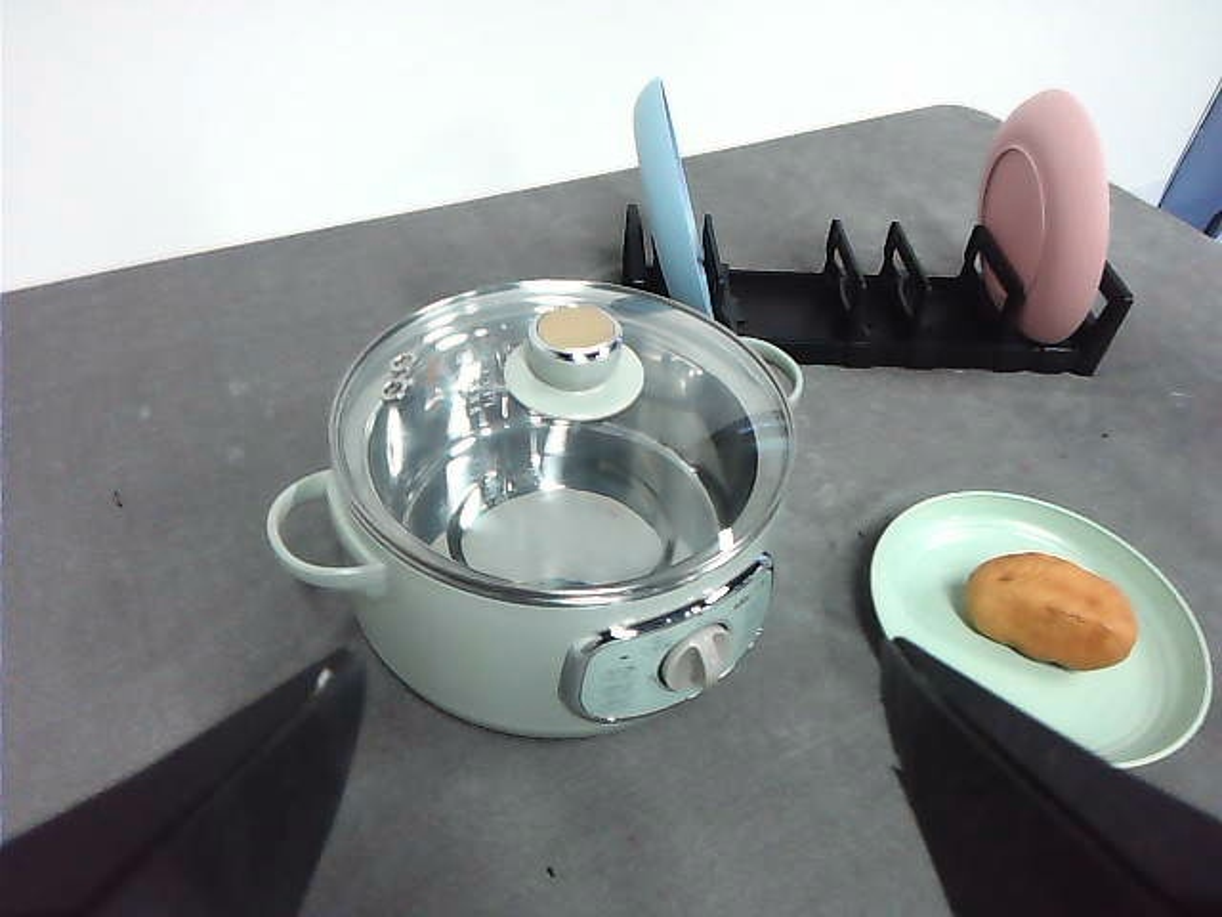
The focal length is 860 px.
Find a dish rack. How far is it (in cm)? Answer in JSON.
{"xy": [842, 316], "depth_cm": 76.3}
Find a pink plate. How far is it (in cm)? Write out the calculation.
Location: (1045, 205)
Endpoints: (1044, 92), (1044, 341)
Apparent size = 341 − 92 = 249 px
True size ≈ 19.2 cm
Distance = focal length × true size ÷ apparent size = 860 × 19.2 ÷ 249 = 66.3 cm
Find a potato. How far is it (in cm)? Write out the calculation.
Location: (1033, 602)
Endpoints: (1031, 655), (1074, 564)
Apparent size = √((1074 − 1031)² + (655 − 564)²) = 101 px
True size ≈ 6.2 cm
Distance = focal length × true size ÷ apparent size = 860 × 6.2 ÷ 101 = 52.8 cm
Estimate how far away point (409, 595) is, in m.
0.40
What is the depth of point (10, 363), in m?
0.67
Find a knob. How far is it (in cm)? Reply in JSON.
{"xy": [697, 660], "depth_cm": 40.7}
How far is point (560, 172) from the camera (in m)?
0.95
